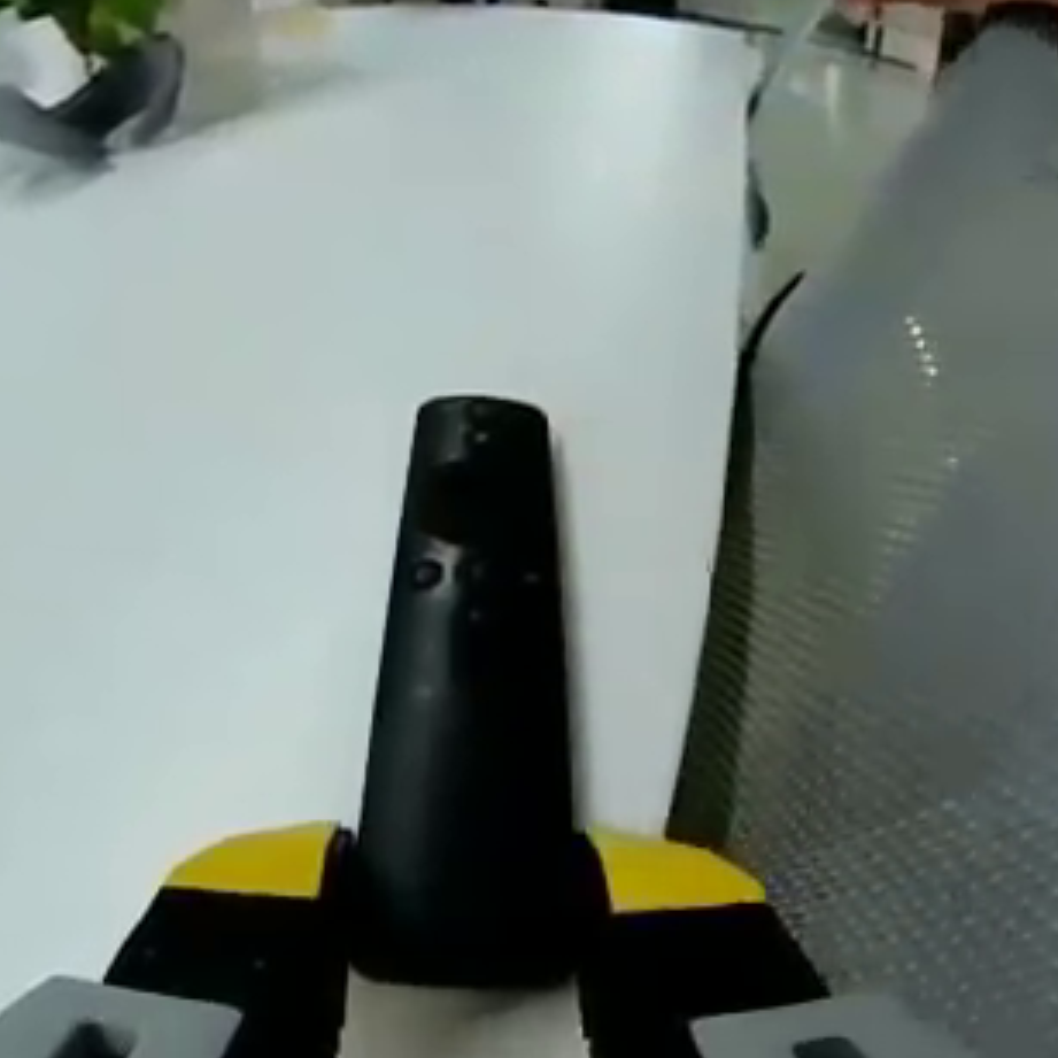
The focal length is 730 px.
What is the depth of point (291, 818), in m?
0.12
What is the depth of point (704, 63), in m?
0.75
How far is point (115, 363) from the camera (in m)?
0.24
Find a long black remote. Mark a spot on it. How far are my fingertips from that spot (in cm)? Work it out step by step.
Where the fingertips would meet: pixel (456, 748), depth ≈ 12.4 cm
Long black remote: pixel (470, 863), depth ≈ 10.0 cm
Forward = object depth - fingertip depth = 10.0 - 12.4 = -2.4 cm
Right of the fingertips ≈ 0.2 cm
Down from the fingertips ≈ 1.0 cm
Distance = sqrt(forward^2 + right^2 + down^2) = sqrt((-2.4)^2 + 0.2^2 + 1.0^2) = 2.6 cm
